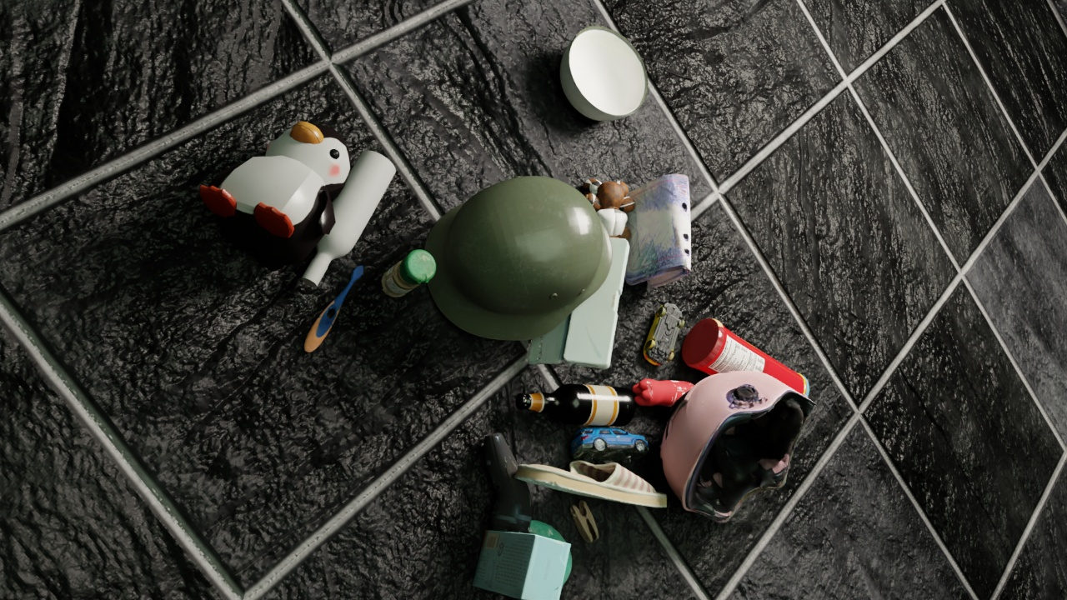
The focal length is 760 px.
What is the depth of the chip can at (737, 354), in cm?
127.1
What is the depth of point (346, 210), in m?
0.974
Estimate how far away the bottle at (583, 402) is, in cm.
111.1
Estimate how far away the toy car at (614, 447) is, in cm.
113.0
